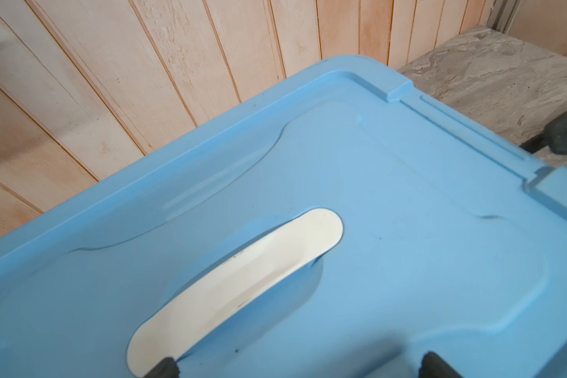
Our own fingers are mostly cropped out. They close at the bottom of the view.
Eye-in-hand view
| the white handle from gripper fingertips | 4.9cm |
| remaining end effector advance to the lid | 3.5cm |
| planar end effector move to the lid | right 8.5cm, up 2.2cm |
